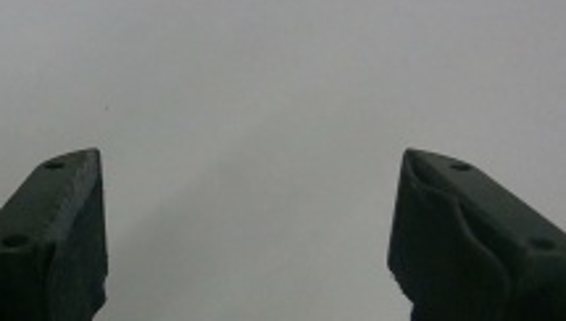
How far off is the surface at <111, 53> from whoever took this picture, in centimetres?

19.6

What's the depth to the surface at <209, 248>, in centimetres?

18.3

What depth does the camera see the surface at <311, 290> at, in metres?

0.187

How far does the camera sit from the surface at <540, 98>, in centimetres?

23.3

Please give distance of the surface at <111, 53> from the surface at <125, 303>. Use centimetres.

8.6

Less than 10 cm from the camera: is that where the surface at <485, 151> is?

no

